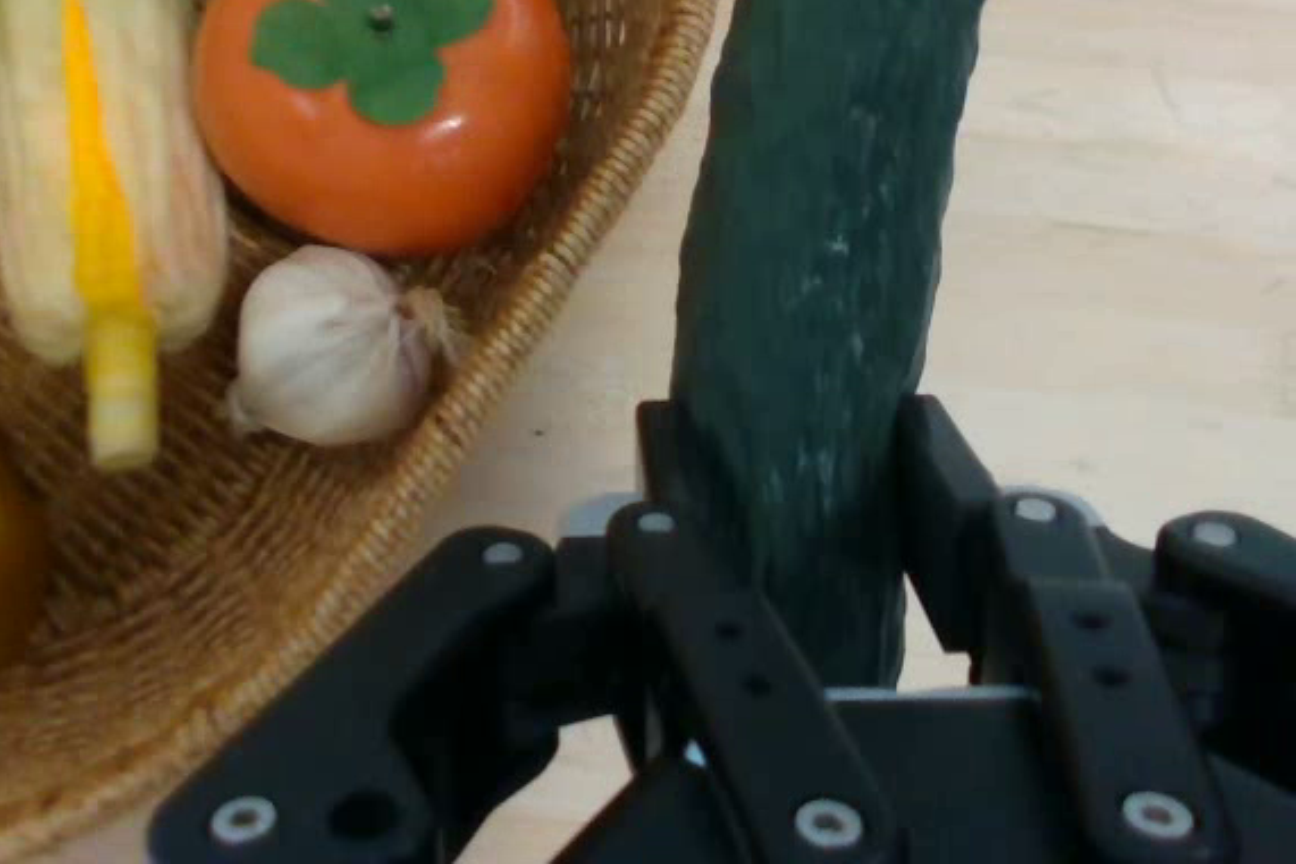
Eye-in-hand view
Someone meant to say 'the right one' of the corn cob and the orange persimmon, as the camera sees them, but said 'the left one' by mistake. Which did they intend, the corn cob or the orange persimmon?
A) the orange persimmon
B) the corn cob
A
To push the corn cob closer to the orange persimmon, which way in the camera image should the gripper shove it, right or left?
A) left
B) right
B
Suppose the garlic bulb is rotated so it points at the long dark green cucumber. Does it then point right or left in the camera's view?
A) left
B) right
B
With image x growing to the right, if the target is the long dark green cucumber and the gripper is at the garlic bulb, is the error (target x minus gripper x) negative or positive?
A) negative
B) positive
B
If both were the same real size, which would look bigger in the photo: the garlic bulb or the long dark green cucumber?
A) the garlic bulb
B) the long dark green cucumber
B
